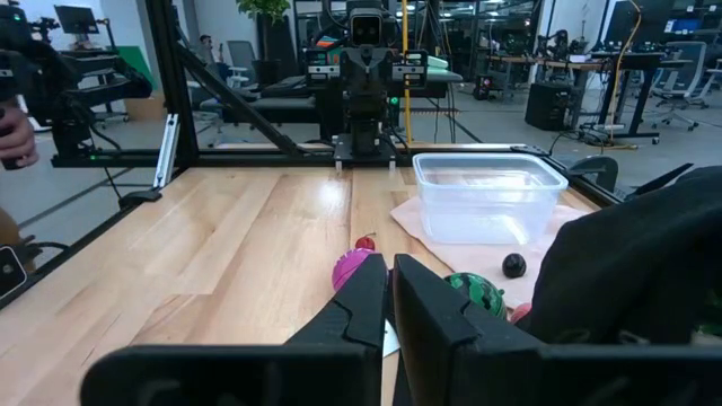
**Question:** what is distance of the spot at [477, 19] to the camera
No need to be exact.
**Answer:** Somewhere near 201 inches.

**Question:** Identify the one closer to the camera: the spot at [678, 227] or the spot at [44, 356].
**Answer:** The nearer one is the spot at [678, 227].

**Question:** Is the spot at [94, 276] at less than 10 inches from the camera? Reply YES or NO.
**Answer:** NO.

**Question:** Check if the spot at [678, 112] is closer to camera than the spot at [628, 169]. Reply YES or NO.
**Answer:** NO.

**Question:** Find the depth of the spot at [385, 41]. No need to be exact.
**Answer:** Approximately 23 inches.

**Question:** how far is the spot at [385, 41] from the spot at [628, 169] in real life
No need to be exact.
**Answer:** approx 134 inches

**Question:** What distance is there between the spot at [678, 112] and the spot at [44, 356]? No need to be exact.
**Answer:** About 251 inches, straight-line.

